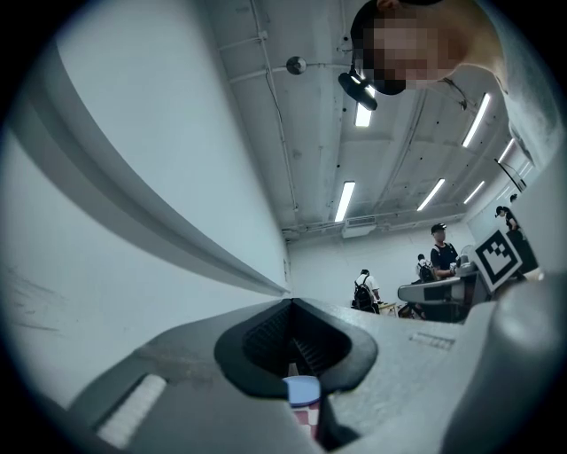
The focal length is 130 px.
What's the camera depth reading for the surface at (x=392, y=289)?
(1) 0.69 m
(2) 1.84 m
(3) 1.12 m
(4) 3.00 m
-> (4) 3.00 m
What's the range from the camera to the surface at (x=397, y=149)?
(1) 2.03 m
(2) 3.20 m
-> (1) 2.03 m
In three-dimensional space, how far apart are the surface at (x=392, y=289) and the surface at (x=397, y=149)?
(1) 3.56 m
(2) 0.76 m
(3) 1.64 m
(4) 7.72 m
-> (1) 3.56 m
